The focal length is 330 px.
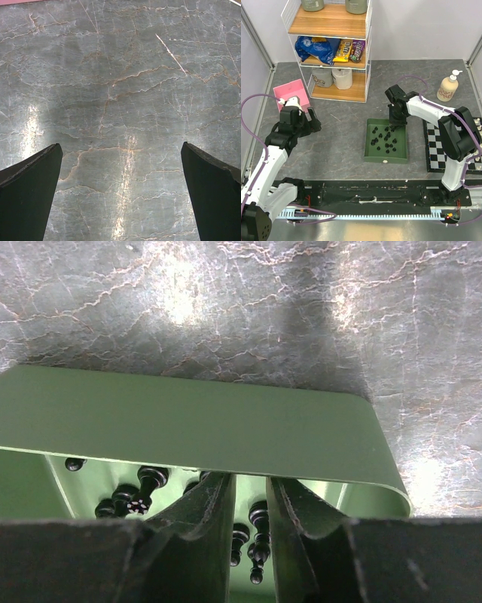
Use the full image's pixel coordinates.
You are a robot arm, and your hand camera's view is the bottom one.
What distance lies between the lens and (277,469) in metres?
0.100

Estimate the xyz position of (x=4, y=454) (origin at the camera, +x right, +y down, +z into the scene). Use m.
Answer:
(-0.116, 0.016, 0.162)

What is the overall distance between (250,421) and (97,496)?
0.141 m

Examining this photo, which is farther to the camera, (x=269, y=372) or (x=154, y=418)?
(x=269, y=372)

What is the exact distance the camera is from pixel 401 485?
9.8cm

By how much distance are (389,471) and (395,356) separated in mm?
58

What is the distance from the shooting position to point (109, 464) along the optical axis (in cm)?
19.1

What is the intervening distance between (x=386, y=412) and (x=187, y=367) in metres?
0.095

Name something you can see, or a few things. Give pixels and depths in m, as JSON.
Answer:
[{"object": "green rectangular tray", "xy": [163, 422], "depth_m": 0.119}]

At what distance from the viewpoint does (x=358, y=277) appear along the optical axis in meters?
0.118

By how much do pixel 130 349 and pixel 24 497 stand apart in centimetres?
10.4

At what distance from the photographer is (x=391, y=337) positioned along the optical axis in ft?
0.422

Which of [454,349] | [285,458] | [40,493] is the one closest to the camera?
[285,458]

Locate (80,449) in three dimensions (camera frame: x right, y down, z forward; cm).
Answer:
(-5.1, 0.9, 10.5)

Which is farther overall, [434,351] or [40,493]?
[40,493]

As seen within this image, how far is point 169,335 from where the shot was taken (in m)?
0.141

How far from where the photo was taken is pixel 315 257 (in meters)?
0.116

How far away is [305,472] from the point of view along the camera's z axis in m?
0.099
